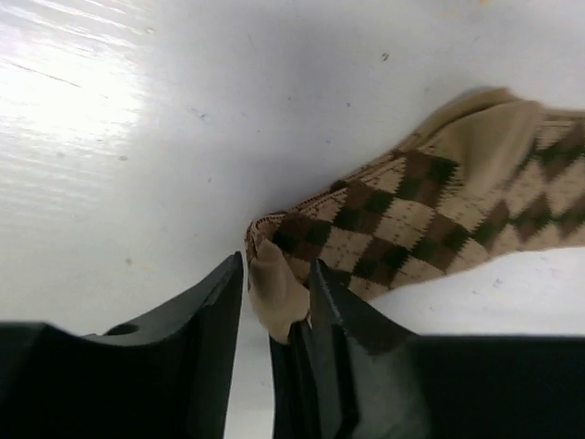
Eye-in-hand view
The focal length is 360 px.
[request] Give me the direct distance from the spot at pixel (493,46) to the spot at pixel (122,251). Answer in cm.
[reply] 18.7 cm.
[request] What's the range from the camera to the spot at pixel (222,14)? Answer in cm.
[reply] 12.6 cm.
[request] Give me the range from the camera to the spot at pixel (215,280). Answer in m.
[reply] 0.112 m.
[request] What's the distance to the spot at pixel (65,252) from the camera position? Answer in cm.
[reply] 16.0 cm.
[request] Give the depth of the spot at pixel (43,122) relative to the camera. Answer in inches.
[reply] 5.2 in.
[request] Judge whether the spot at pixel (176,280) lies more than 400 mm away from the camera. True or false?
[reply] False.
